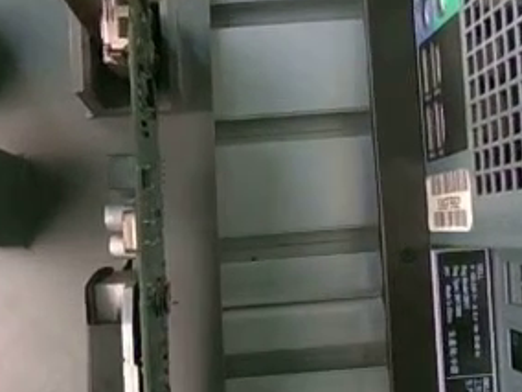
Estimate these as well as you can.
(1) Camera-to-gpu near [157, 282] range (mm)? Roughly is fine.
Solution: approx. 182mm
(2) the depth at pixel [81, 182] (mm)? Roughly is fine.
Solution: approx. 240mm
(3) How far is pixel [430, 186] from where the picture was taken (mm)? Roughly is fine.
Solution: approx. 230mm
